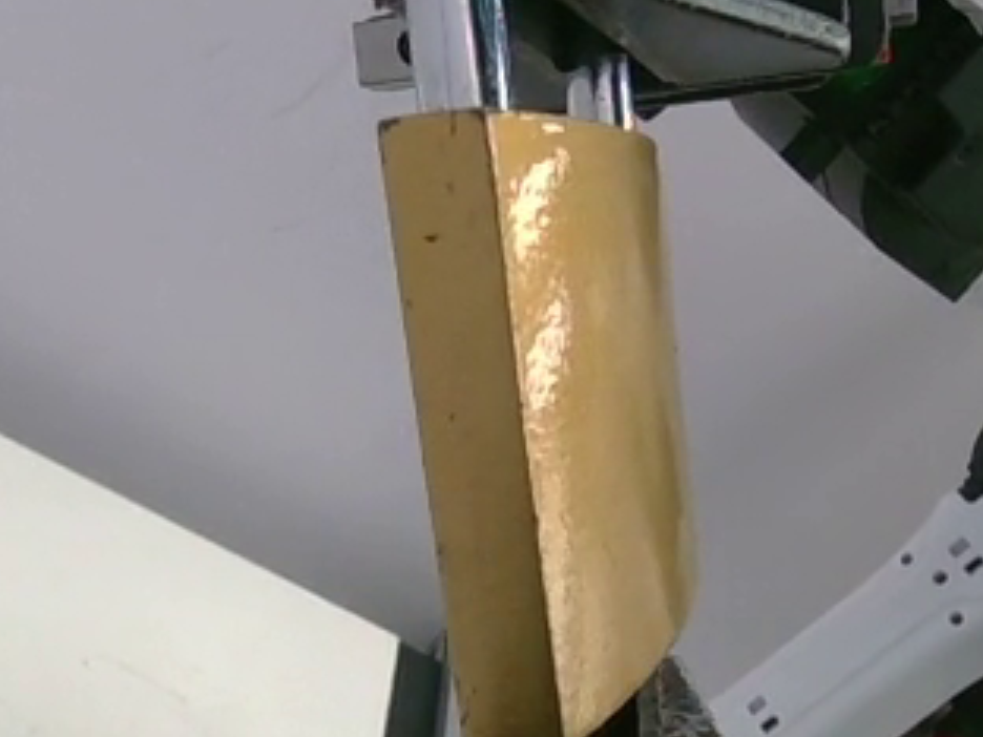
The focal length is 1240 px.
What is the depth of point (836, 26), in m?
0.148
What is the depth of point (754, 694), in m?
0.520
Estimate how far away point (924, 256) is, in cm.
30.0
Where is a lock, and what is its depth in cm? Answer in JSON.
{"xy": [546, 423], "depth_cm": 9.9}
